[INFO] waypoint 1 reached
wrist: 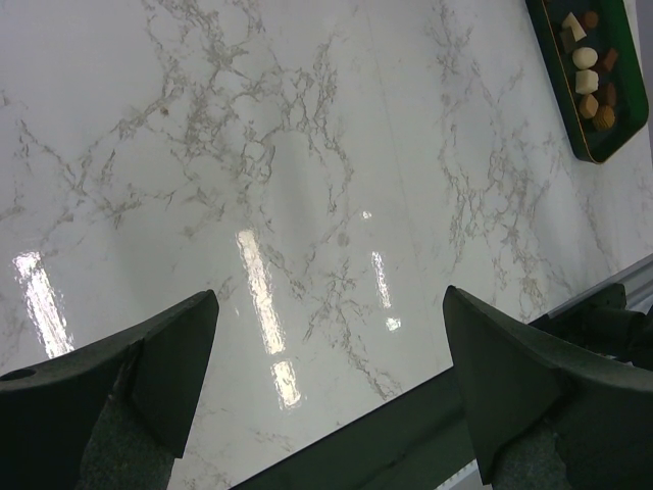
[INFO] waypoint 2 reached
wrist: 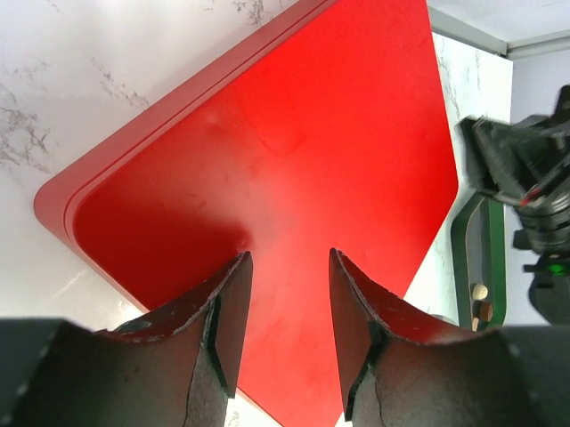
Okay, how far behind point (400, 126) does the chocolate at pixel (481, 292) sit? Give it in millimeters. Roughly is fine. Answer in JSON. {"estimate_mm": 358}
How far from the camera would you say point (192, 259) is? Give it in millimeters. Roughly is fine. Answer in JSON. {"estimate_mm": 133}
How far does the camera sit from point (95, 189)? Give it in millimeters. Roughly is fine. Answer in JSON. {"estimate_mm": 109}
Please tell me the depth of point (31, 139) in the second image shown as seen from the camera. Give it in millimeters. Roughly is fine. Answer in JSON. {"estimate_mm": 148}
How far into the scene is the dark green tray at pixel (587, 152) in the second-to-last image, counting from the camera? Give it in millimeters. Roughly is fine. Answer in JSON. {"estimate_mm": 516}
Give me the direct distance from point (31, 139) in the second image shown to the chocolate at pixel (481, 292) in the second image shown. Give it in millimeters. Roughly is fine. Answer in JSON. {"estimate_mm": 638}
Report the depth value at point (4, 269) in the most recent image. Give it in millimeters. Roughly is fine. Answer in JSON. {"estimate_mm": 146}
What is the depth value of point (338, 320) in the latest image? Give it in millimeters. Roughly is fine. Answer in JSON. {"estimate_mm": 116}
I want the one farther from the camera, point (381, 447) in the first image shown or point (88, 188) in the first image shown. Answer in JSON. {"estimate": "point (381, 447) in the first image shown"}
